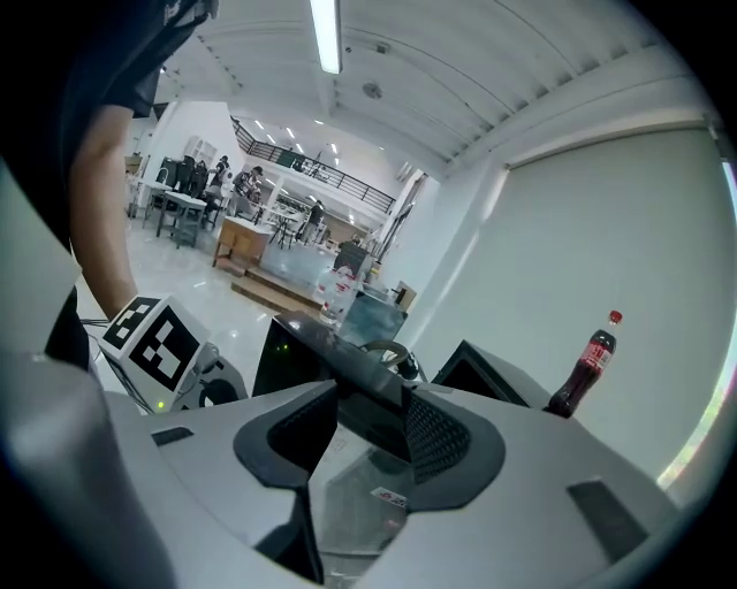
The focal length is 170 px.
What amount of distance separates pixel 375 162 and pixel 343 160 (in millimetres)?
1190

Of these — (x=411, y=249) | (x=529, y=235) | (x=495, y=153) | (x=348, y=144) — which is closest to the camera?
(x=529, y=235)

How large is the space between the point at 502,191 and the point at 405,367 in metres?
1.748

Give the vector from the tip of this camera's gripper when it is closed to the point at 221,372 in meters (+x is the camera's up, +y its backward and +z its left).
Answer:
(-0.044, -0.066, 0.184)

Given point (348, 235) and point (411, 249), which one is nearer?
point (411, 249)

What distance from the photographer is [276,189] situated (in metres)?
5.213

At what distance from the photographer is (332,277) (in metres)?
2.103

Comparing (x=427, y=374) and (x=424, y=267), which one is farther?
(x=424, y=267)

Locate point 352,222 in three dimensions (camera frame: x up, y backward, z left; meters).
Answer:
(2.959, -6.580, 0.703)

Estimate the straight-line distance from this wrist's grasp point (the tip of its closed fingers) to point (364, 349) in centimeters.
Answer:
133.0

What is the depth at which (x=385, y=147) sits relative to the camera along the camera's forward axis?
199.1cm

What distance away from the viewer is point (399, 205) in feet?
20.407

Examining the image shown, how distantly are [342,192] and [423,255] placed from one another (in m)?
5.686

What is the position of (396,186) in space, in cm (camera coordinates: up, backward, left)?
(433.0, -613.8, -102.1)

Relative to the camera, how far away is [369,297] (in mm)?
1443

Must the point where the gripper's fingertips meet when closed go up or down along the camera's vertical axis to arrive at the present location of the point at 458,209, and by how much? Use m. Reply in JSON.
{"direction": "up", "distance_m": 0.883}

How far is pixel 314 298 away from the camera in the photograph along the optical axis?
7.269ft

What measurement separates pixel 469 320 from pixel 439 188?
86.02 inches

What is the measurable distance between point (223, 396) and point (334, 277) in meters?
1.982

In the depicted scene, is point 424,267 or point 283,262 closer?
point 424,267

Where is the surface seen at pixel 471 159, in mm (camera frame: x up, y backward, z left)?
(1557, -1497, -1137)

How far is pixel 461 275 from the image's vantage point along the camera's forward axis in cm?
139.0

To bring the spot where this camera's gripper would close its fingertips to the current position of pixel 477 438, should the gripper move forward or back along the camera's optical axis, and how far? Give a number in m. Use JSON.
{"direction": "back", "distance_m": 0.056}

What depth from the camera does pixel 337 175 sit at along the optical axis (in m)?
5.699

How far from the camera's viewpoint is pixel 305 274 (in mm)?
2879

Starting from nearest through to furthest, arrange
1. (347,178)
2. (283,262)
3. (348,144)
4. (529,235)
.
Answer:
(529,235)
(283,262)
(348,144)
(347,178)

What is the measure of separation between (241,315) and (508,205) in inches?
103.31
